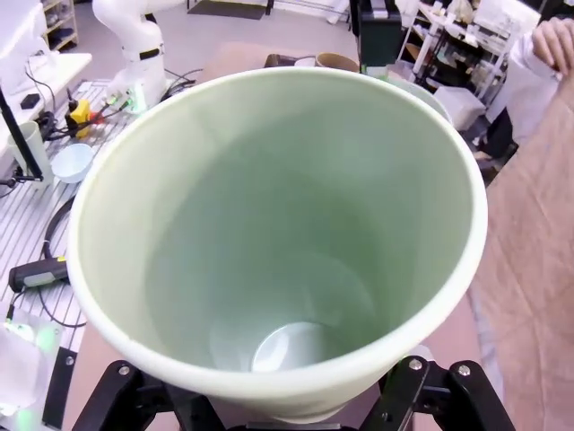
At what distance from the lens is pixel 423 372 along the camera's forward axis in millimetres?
91

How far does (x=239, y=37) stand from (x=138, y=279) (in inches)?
131.97

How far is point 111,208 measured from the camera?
0.300ft

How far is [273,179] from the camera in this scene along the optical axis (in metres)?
0.14

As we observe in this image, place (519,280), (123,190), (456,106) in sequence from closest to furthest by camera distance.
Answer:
(123,190), (519,280), (456,106)

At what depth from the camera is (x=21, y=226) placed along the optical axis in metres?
0.58

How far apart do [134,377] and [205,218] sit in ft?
0.23

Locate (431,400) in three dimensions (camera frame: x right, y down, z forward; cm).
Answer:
(4.4, 5.6, 8.6)

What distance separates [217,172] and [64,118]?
89.7 cm

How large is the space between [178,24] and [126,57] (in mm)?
2892

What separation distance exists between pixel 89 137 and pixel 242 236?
85.3cm

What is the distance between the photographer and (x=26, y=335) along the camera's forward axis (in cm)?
42.8

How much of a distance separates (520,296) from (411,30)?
3408 millimetres

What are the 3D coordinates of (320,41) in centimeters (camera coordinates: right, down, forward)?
(31.4, -191.6, 306.0)

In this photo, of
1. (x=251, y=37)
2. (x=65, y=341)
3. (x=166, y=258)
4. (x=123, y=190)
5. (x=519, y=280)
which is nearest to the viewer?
(x=123, y=190)

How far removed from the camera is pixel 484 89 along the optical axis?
103.58 inches

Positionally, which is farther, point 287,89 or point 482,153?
point 482,153

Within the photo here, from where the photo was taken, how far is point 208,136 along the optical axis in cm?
11.9

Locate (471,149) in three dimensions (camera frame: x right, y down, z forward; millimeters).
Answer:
(1469, -603, 2326)

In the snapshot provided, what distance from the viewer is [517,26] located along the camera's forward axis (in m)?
2.02

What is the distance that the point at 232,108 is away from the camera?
0.387ft

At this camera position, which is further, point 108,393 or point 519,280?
point 519,280

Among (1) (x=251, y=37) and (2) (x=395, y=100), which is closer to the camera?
(2) (x=395, y=100)
